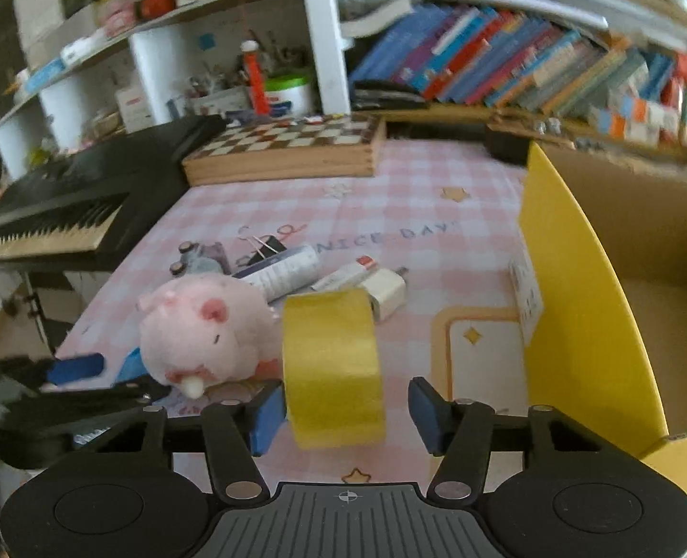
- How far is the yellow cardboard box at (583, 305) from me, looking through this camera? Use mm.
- 134 millimetres
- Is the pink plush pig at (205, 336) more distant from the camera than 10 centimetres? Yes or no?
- yes
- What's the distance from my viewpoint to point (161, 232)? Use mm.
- 415 millimetres
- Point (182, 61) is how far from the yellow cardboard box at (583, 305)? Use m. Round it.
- 0.92 metres
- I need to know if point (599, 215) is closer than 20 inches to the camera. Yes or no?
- yes
